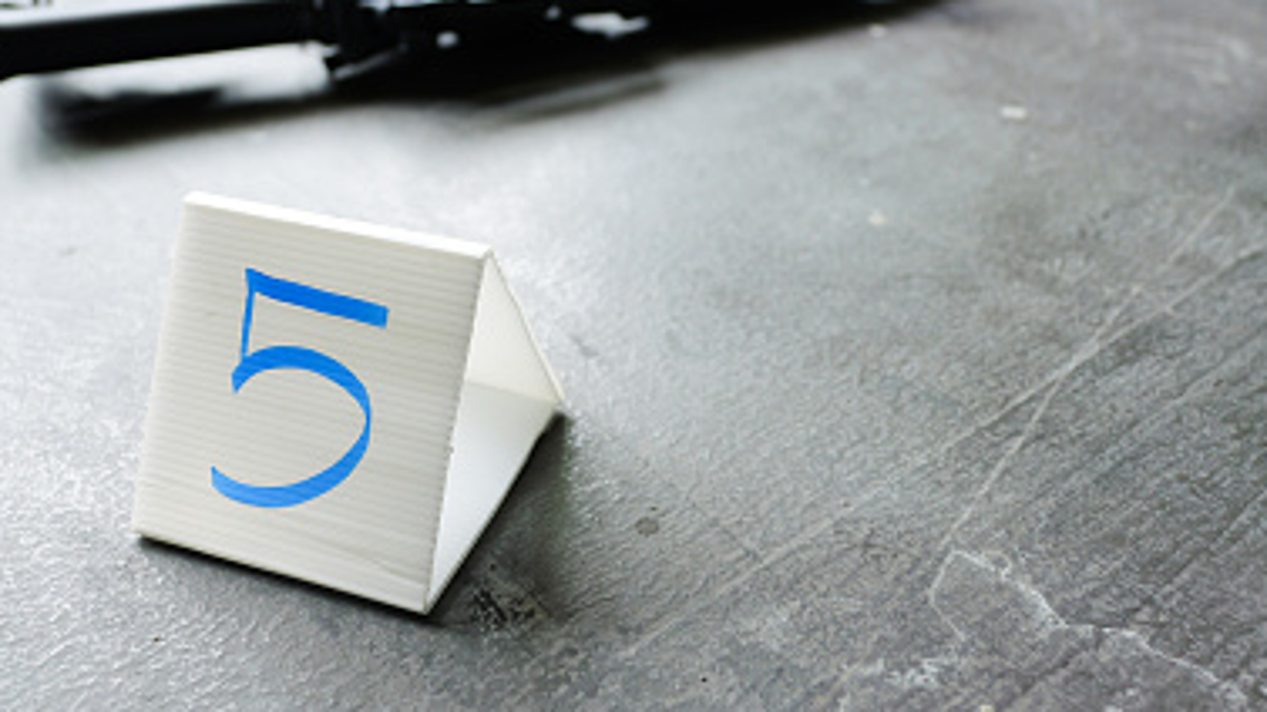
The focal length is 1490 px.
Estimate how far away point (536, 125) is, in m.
0.93
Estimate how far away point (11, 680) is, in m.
0.54
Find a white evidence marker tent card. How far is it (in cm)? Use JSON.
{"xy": [337, 401], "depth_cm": 57.1}
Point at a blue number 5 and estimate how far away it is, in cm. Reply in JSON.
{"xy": [310, 367], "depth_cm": 57.5}
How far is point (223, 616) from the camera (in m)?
0.57
